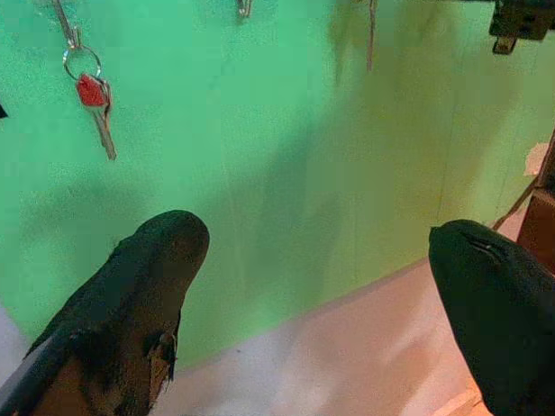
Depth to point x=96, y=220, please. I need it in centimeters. The camera is 24.9 centimeters from point x=96, y=220.
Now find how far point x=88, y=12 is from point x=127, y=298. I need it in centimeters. Just about 19.0 centimeters.
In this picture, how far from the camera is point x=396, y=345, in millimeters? 537 millimeters.
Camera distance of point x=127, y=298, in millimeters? That's 64 millimeters.
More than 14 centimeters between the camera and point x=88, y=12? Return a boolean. True
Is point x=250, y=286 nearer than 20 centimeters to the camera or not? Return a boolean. False
